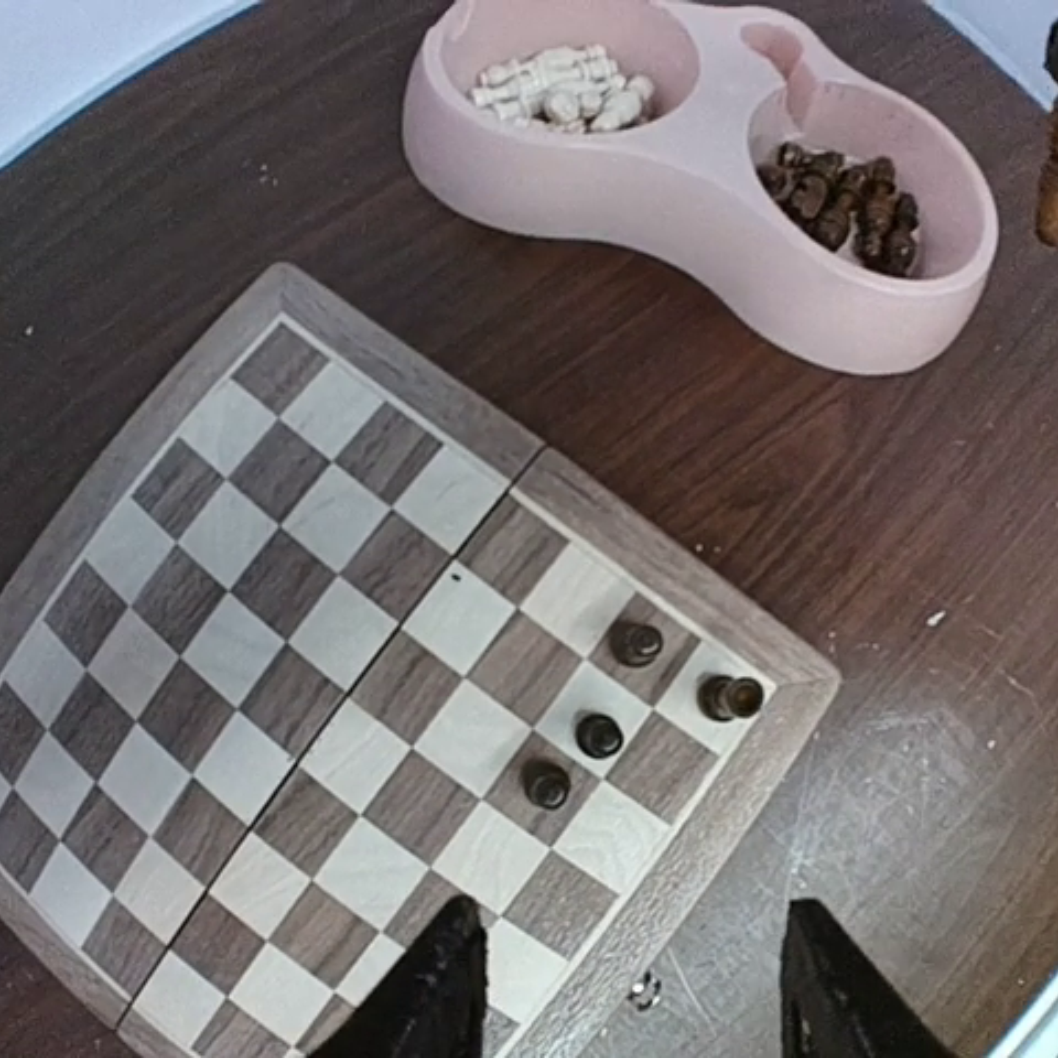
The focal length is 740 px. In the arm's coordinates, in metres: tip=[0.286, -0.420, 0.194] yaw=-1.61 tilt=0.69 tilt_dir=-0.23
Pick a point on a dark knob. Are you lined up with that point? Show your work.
Dark knob: pixel (596, 732)
Where the gripper would land, going straight down: (567, 816)
Gap right in the picture ≈ 0.010 m
Gap up in the picture ≈ 0.029 m
Picture right, in the arm's axes = (cos(yaw), sin(yaw)) = (cos(-1.61), sin(-1.61)) = (-0.039, -0.999)
Picture up, in the arm's axes = (-sin(yaw), cos(yaw)) = (0.999, -0.039)
Move = gap right × picture right + gap up × picture up = 0.010 × (-0.039, -0.999) + 0.029 × (0.999, -0.039) = (0.029, -0.011) m
New position = tip + move = (0.286, -0.420) + (0.029, -0.011) = (0.315, -0.431) m
Length of the move = √(0.029² + (-0.011)²) = 0.031 m
Lined up (within 0.02 m)? 0.031 ≥ 0.02, so no
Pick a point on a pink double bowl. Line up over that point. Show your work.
Pink double bowl: pixel (748, 78)
Where the gripper would land, going straight down: (567, 816)
Gap right in the picture ≈ 0.074 m
Gap up in the picture ≈ 0.319 m
Picture right, in the arm's axes = (cos(yaw), sin(yaw)) = (cos(-1.61), sin(-1.61)) = (-0.039, -0.999)
Picture up, in the arm's axes = (-sin(yaw), cos(yaw)) = (0.999, -0.039)
Move = gap right × picture right + gap up × picture up = 0.074 × (-0.039, -0.999) + 0.319 × (0.999, -0.039) = (0.316, -0.086) m
New position = tip + move = (0.286, -0.420) + (0.316, -0.086) = (0.602, -0.506) m
Length of the move = √(0.316² + (-0.086)²) = 0.327 m
Lined up already (within 0.02 m)? 0.327 ≥ 0.02, so no
